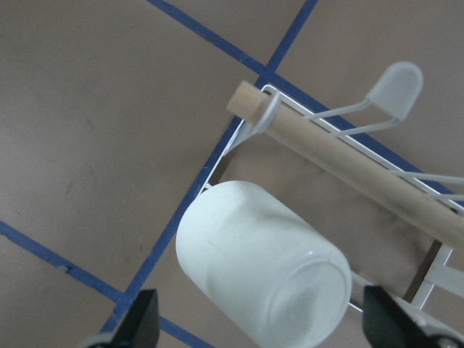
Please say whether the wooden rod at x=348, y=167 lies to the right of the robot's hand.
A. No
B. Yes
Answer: B. Yes
